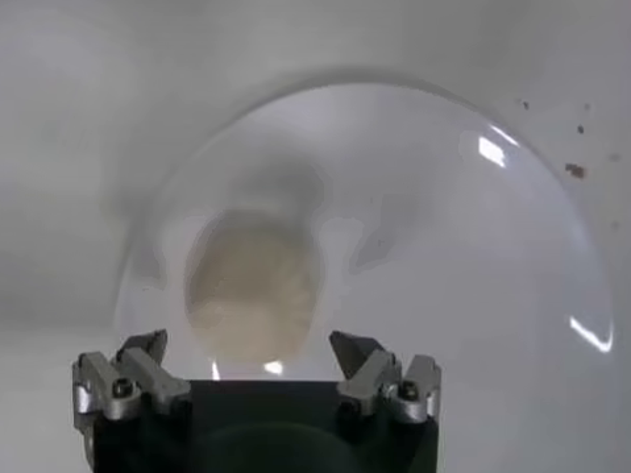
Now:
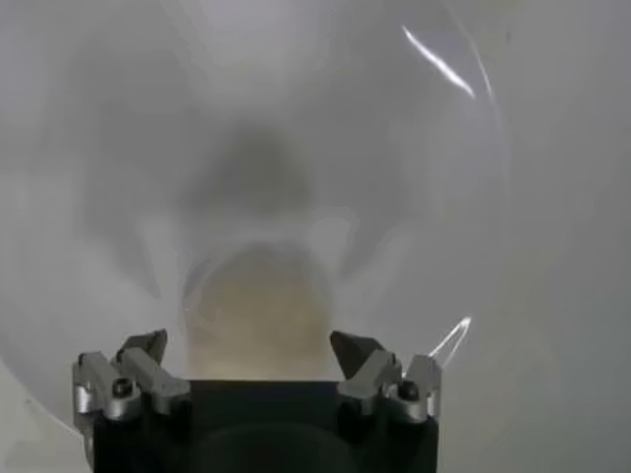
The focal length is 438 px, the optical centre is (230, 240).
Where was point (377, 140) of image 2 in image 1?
[493, 299]
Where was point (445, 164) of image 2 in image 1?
[554, 329]
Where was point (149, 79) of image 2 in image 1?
[301, 221]
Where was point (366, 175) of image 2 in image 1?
[479, 329]
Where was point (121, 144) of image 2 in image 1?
[268, 273]
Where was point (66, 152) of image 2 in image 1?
[220, 274]
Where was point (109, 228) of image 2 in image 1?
[246, 346]
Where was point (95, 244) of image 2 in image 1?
[231, 358]
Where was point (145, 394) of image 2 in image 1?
on the gripper
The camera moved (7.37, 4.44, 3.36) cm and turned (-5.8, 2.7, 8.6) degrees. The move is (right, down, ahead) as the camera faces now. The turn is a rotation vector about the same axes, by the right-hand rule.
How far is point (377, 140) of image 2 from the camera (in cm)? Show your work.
Match in image 1: (493, 299)
Lens distortion: small
Corrected for the turn = (493, 299) rotated by (5.8, -2.7, -8.6) degrees = (467, 216)
Parallax in x = 467 - 377 = 90 px
Pixels from centre = 467 - 230 = 237 px
Depth = (focal length * move right - pixels from centre * move ahead) / parallax = (438 * 7.37 - 237 * 3.36) / 90 = (3228.06 - 796.32) / 90 = 2431.74 / 90 = 27.0 cm
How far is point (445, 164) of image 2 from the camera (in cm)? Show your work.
Match in image 1: (554, 329)
Lens distortion: small
Corrected for the turn = (554, 329) rotated by (5.8, -2.7, -8.6) degrees = (526, 236)
Parallax in x = 526 - 445 = 81 px
Pixels from centre = 526 - 230 = 296 px
Depth = (focal length * move right - pixels from centre * move ahead) / parallax = (438 * 7.37 - 296 * 3.36) / 81 = (3228.06 - 994.56) / 81 = 2233.5 / 81 = 27.6 cm
